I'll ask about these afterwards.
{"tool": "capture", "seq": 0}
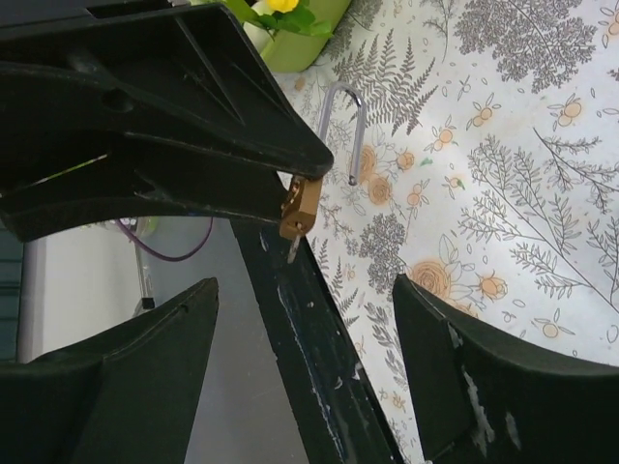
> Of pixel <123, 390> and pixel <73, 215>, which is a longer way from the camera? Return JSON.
{"value": "pixel <73, 215>"}
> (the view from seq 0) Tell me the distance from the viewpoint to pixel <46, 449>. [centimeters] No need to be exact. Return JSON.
{"value_cm": 6}
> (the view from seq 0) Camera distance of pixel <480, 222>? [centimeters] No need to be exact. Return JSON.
{"value_cm": 30}
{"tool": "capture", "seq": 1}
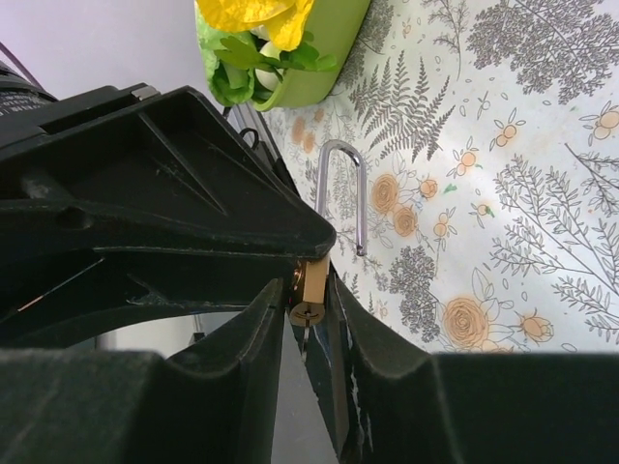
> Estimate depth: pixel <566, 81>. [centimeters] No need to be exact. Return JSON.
{"value_cm": 24}
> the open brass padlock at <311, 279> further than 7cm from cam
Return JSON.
{"value": true}
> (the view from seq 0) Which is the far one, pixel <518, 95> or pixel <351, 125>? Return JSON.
{"value": "pixel <351, 125>"}
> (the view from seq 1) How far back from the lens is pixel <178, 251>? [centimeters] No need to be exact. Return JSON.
{"value_cm": 12}
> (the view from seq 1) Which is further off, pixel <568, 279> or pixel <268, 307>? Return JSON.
{"value": "pixel <568, 279>"}
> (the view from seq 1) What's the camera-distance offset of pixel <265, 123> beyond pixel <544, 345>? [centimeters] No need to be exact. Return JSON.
{"value_cm": 41}
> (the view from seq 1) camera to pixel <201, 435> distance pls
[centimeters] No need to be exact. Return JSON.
{"value_cm": 5}
